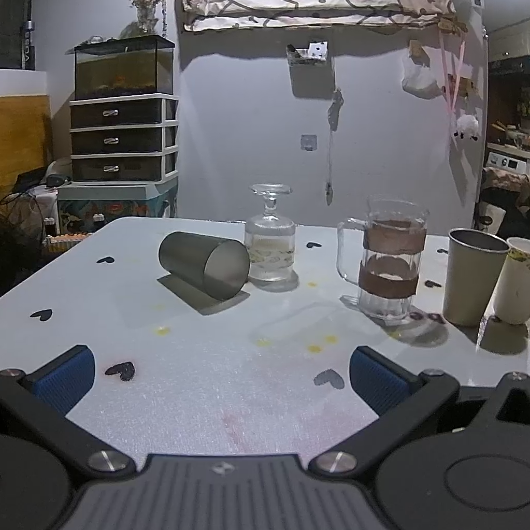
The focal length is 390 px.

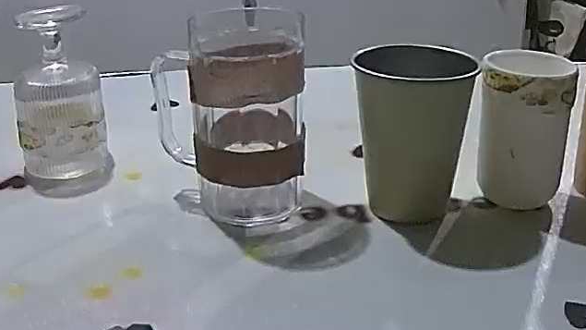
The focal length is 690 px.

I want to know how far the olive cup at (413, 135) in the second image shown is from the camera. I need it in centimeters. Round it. approx. 42 centimeters
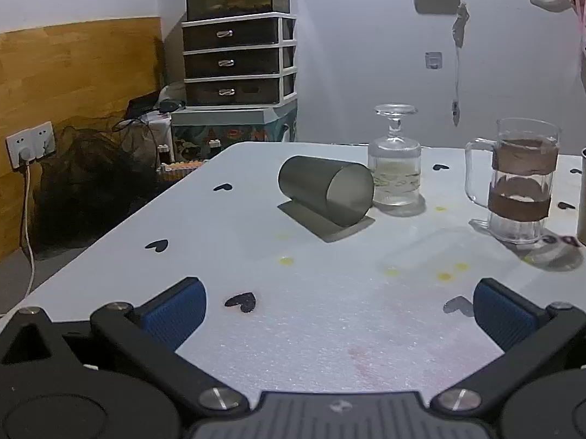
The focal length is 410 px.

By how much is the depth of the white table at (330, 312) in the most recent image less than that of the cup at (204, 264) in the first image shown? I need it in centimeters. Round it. 11 centimeters
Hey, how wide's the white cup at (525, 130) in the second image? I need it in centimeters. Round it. approx. 6 centimeters
